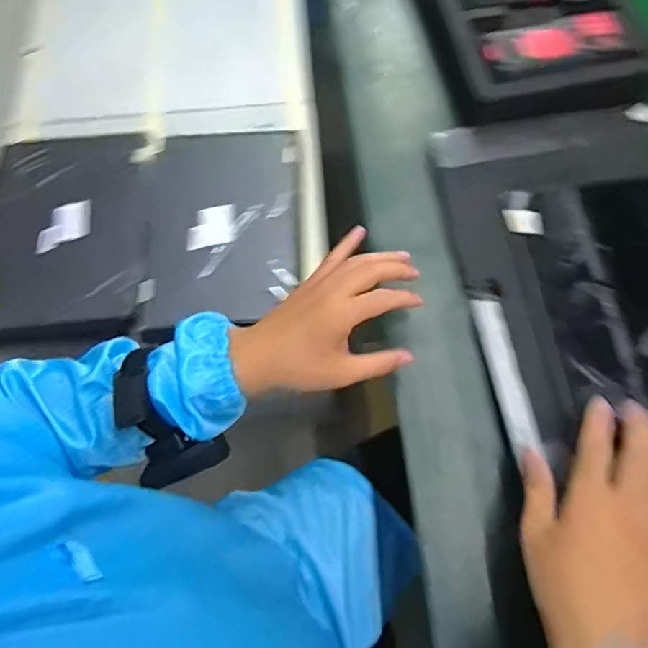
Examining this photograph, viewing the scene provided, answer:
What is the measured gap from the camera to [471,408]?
0.458 metres

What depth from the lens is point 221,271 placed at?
23.56 inches

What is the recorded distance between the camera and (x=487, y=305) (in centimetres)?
47.9

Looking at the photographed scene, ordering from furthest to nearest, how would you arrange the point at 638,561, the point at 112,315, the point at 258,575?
the point at 112,315, the point at 258,575, the point at 638,561

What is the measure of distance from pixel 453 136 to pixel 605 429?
1.119 feet

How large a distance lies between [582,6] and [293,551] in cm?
70.4

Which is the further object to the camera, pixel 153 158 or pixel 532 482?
pixel 153 158

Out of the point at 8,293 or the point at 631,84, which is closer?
the point at 631,84

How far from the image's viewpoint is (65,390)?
428mm

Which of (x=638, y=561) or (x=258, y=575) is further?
(x=258, y=575)

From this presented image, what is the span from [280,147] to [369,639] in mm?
569

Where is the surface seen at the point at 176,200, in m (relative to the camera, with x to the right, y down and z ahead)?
(-0.175, -0.150, 0.621)

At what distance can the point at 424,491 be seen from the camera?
0.450m

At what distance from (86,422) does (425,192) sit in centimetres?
38.7

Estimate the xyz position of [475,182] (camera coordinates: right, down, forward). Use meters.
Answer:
(0.161, -0.151, 0.520)

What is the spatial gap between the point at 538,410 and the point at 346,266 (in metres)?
0.210

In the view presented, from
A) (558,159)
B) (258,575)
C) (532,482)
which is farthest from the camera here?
(558,159)

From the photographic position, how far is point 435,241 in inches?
20.75

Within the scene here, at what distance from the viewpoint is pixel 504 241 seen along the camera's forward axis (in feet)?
1.613

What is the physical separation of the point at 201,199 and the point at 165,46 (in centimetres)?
49.0

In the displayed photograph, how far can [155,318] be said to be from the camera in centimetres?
58.6

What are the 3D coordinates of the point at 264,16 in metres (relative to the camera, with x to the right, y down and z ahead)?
(-0.107, -0.553, 0.883)

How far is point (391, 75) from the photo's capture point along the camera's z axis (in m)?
0.616
